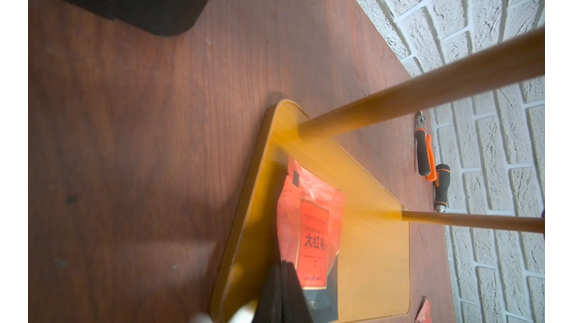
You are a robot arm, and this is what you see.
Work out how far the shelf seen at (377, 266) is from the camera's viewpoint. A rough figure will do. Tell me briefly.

197 mm from the camera.

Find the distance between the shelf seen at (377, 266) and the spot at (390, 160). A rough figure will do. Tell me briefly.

Roughly 158 mm.

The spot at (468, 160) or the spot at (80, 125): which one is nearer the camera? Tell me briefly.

The spot at (80, 125) is nearer the lens.

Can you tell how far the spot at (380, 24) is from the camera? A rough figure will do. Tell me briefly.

Depth: 340 mm.

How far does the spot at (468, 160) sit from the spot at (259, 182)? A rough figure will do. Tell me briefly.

They're about 757 mm apart.

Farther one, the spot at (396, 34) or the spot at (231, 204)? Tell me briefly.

Farther: the spot at (396, 34)

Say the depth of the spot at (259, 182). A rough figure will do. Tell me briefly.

Depth: 104 mm.

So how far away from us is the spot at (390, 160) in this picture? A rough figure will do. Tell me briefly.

That's 287 mm.

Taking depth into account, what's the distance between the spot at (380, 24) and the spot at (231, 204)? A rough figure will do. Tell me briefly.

Somewhere around 418 mm.

